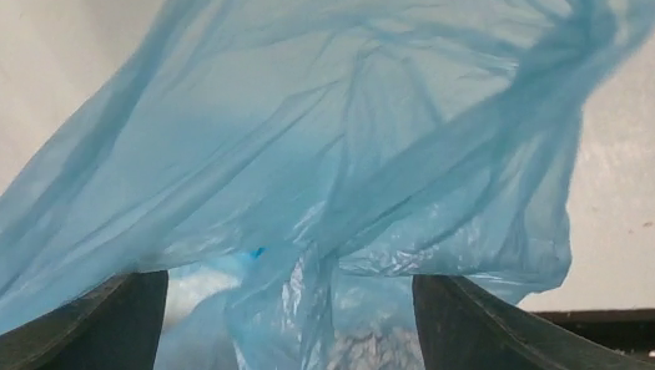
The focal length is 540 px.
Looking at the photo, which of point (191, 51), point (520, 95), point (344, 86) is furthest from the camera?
point (191, 51)

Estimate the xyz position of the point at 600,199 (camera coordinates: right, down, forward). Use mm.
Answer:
(142, 8, 289)

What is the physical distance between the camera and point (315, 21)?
0.997ft

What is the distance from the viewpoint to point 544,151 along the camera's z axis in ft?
0.912

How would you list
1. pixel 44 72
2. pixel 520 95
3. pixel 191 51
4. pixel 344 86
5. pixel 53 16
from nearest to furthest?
pixel 520 95 → pixel 344 86 → pixel 191 51 → pixel 53 16 → pixel 44 72

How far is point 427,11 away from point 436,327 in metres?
0.186

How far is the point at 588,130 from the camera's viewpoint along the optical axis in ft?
0.898

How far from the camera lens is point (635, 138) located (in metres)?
0.266

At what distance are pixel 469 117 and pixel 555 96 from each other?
0.040 m

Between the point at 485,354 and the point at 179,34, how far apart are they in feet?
1.043

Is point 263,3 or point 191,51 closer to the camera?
point 263,3

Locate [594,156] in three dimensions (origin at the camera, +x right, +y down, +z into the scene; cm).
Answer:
(13.4, -1.4, 27.9)

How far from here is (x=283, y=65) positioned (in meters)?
0.321

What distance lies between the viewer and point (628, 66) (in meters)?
0.252

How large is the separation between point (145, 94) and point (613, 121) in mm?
294

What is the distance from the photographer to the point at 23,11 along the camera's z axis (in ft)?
1.432

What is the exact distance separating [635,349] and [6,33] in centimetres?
53.9

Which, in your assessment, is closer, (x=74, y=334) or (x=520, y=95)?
(x=74, y=334)

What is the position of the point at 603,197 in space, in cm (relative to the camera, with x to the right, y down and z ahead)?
(14.3, 0.7, 28.8)

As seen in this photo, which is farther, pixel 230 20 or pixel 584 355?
pixel 230 20

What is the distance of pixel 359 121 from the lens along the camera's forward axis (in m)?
0.300

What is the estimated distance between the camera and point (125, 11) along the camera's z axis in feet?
1.250

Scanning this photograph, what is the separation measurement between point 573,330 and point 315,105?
21.3cm
